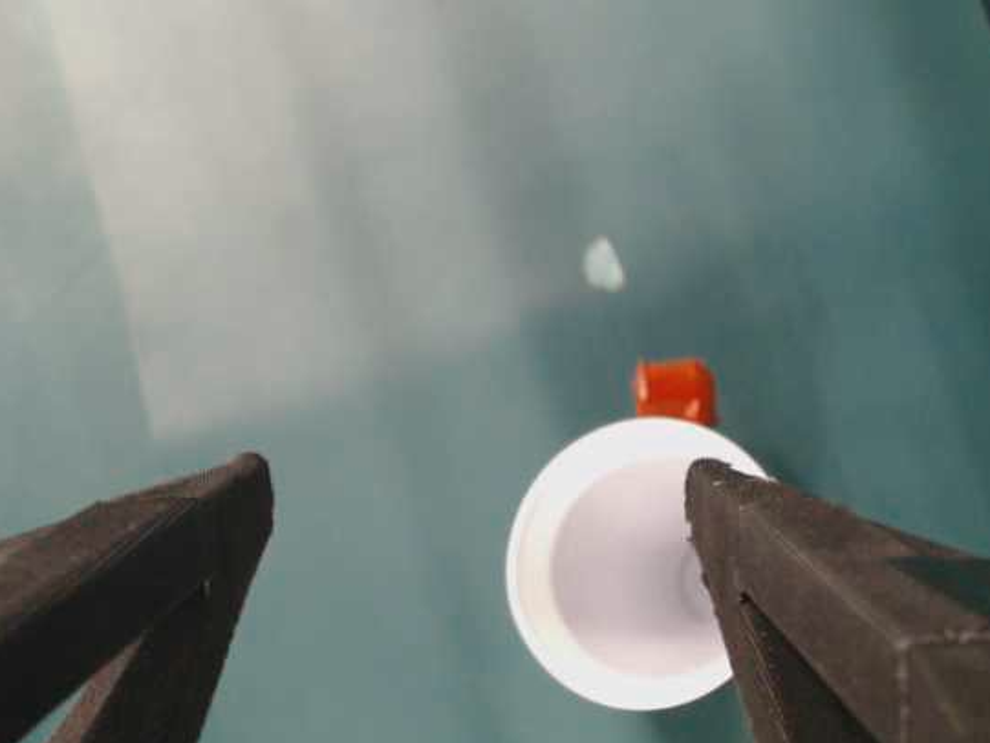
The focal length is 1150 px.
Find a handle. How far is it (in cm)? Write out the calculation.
Position in the image: (677, 390)
Edge pixels: (634, 391), (716, 391)
Apparent span = 716 - 634 = 82 px
True span ≈ 2.4 cm
Depth = focal length · true span / apparent span = 1150 · 2.4 / 82 = 33.7 cm
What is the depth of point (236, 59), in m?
0.444
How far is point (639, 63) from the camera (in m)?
0.412
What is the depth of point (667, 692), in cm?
31.8
